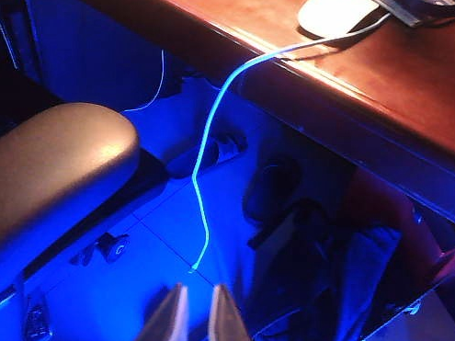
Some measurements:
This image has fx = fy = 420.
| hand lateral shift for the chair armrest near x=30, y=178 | left by 15 centimeters |
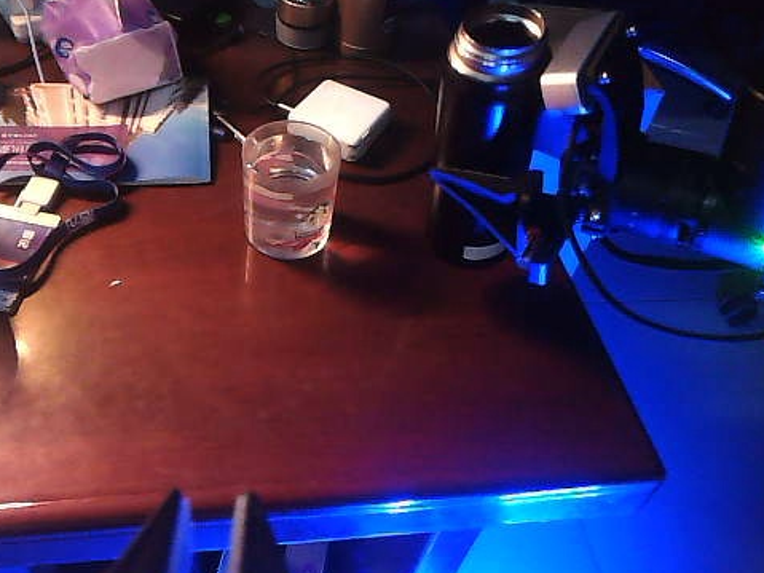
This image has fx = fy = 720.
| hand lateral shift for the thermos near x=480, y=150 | right by 13 centimeters |
